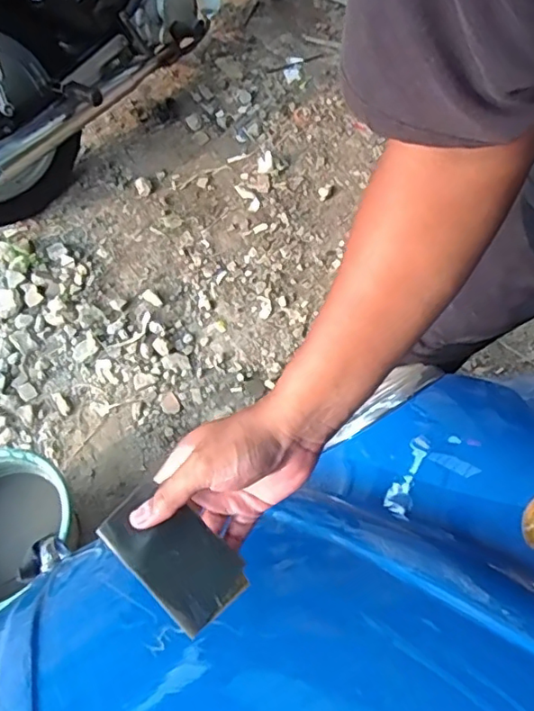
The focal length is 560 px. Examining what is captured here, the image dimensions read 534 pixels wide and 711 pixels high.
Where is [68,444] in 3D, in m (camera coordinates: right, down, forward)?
(-0.469, 0.210, 1.335)

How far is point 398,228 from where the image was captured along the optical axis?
42.0 centimetres

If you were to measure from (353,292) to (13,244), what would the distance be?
54.37 inches

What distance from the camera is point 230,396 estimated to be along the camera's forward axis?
138.2 cm

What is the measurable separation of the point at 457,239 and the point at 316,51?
5.570ft

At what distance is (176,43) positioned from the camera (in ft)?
5.34

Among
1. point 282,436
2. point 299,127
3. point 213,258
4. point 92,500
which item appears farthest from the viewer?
point 299,127

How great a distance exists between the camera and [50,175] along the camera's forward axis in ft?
5.24

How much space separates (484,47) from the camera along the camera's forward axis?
0.26 meters

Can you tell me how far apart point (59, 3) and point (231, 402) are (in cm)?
102.5

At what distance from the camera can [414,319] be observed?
43.9 centimetres

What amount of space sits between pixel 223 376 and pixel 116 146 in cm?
84.2

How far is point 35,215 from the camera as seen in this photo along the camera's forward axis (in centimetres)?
159.4

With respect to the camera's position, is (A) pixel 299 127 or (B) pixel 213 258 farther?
(A) pixel 299 127

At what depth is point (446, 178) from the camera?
40.6cm

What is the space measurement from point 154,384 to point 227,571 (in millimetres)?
956

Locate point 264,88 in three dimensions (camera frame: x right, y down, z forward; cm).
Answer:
(-0.9, -84.6, 179.7)

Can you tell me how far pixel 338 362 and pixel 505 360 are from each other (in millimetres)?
1089

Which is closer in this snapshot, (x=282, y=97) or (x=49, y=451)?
(x=49, y=451)

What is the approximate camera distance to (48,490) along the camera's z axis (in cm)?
118.1

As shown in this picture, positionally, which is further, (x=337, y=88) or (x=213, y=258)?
(x=337, y=88)

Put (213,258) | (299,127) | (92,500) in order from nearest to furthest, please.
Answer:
(92,500), (213,258), (299,127)

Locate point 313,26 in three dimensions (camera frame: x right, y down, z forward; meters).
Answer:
(0.157, -1.102, 1.900)
